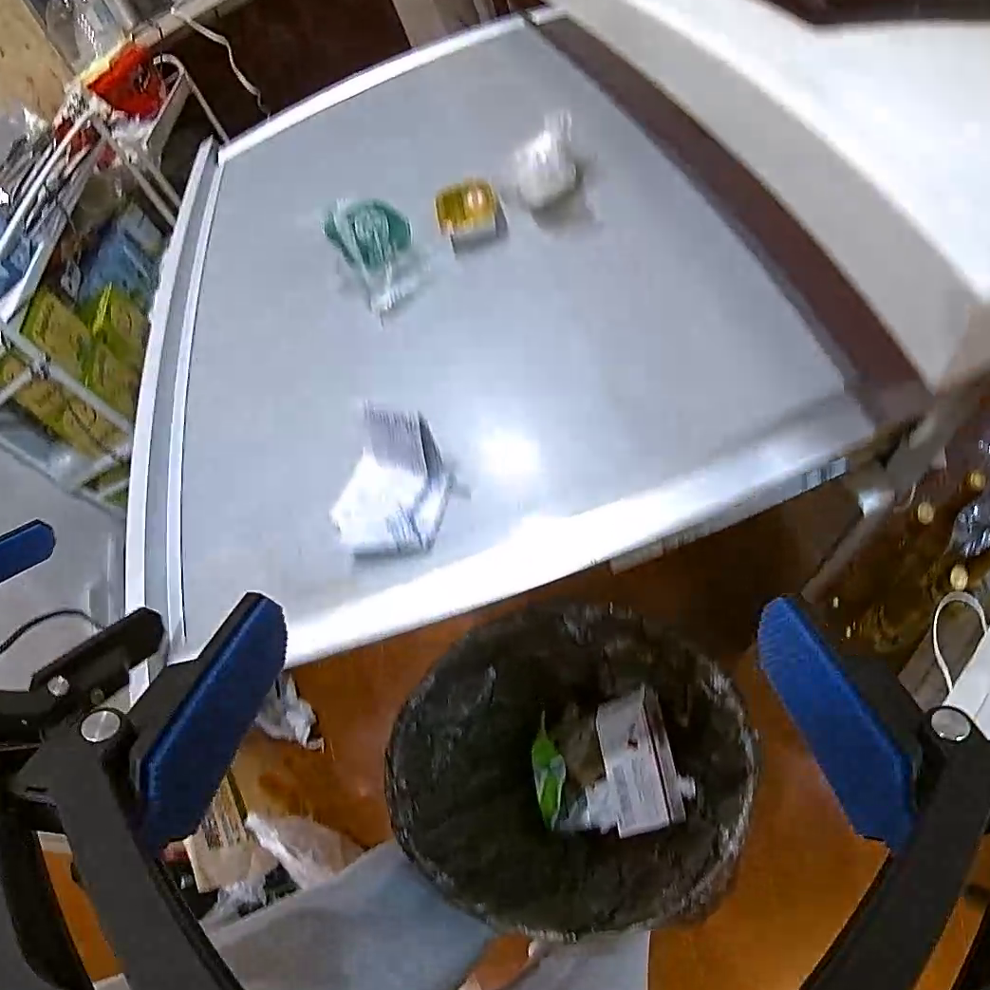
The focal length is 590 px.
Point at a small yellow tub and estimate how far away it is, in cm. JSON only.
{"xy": [471, 211], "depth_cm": 32.7}
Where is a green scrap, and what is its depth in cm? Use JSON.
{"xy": [549, 767], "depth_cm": 53.0}
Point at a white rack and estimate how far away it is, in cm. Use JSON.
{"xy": [32, 335], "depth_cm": 49.6}
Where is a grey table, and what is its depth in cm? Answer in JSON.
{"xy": [602, 373], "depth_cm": 26.9}
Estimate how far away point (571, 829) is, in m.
0.509
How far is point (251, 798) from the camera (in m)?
0.698
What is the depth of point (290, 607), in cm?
25.2
